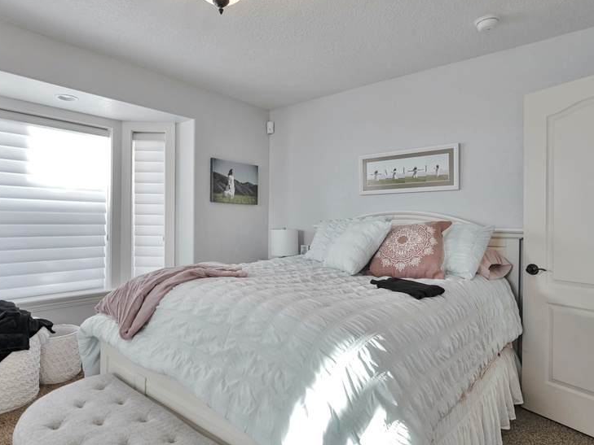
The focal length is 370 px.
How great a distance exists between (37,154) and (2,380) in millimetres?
1783

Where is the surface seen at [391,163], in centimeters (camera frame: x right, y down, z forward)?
(84, -53, 346)

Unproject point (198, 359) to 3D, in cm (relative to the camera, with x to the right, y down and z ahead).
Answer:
(-42, 57, 150)

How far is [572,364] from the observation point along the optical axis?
2309mm

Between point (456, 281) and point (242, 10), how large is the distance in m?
2.07

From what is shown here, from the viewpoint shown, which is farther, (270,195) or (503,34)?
(270,195)

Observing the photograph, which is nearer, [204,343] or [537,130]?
[204,343]

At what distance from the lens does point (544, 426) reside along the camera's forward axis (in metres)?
2.30

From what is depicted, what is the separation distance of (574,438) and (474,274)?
1.00m

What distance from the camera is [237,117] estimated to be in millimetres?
3958

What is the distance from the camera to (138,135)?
3.51m

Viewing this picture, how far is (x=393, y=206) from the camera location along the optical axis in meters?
3.45

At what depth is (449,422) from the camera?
1465 mm

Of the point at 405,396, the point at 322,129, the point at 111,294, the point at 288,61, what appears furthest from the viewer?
the point at 322,129

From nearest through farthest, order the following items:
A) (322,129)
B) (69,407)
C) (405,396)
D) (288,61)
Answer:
1. (405,396)
2. (69,407)
3. (288,61)
4. (322,129)

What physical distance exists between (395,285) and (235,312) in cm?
92

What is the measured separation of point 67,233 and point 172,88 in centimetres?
160

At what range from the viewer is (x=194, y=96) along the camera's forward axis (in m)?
3.49

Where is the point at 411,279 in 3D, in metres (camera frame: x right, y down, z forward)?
(0.71, 0.36, 2.38)

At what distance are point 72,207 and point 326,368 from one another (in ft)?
9.50

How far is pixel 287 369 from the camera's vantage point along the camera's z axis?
1240 millimetres

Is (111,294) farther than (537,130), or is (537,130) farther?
(537,130)

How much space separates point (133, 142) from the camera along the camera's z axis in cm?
348
